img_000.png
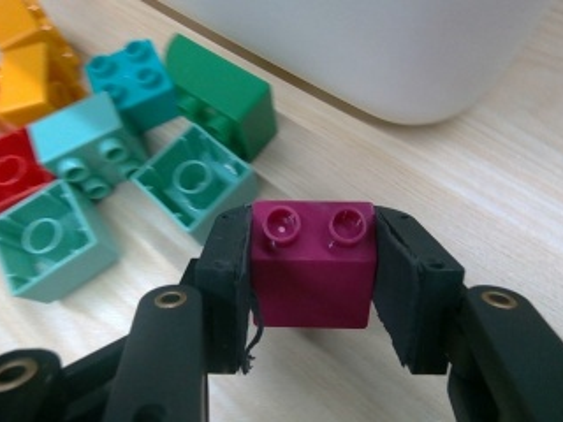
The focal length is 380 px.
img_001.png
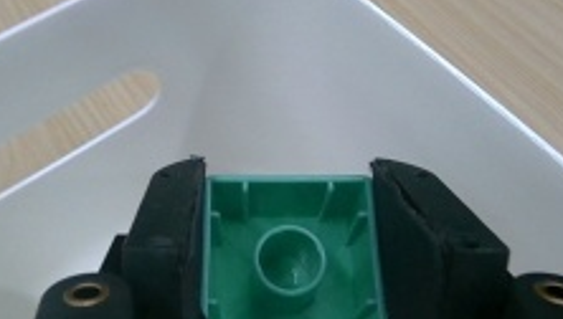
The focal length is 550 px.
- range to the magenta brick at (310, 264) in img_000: 3.6 in
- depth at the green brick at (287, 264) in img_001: 4.0 in
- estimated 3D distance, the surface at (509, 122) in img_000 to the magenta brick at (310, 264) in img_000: 4.7 in
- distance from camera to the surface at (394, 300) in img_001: 3.6 in
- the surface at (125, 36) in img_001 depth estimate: 6.8 in
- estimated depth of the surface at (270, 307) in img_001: 3.8 in
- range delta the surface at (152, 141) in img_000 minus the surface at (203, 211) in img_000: 1.2 in
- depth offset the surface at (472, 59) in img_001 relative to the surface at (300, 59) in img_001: 5.9 in
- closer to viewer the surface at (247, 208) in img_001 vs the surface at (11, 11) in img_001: the surface at (247, 208) in img_001
